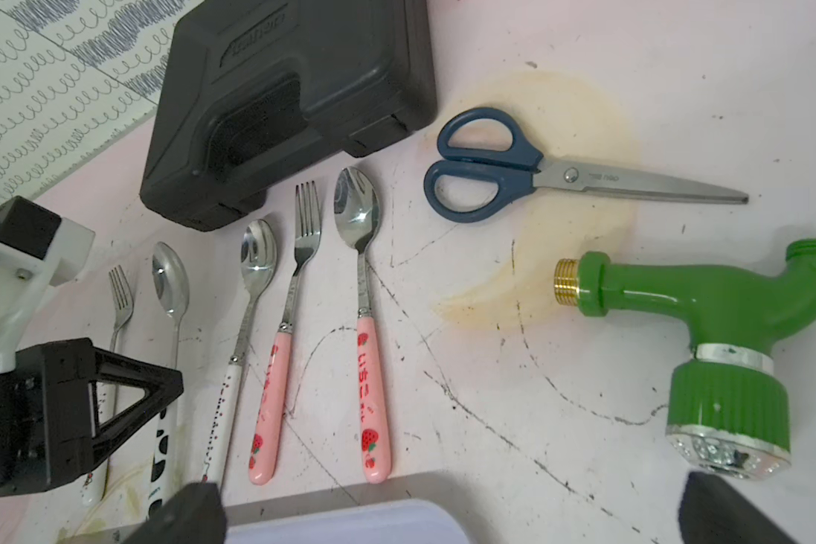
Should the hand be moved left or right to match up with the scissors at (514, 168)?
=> Right
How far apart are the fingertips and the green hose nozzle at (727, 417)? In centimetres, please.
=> 11.5 cm
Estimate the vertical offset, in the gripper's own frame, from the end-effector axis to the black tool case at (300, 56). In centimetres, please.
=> Up by 3.2 cm
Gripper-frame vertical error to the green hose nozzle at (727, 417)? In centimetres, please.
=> Down by 3.9 cm
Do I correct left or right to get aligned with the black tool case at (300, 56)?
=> Left
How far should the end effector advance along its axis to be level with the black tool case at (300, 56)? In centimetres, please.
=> 27.2 cm
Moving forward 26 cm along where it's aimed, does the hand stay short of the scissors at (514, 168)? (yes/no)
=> No
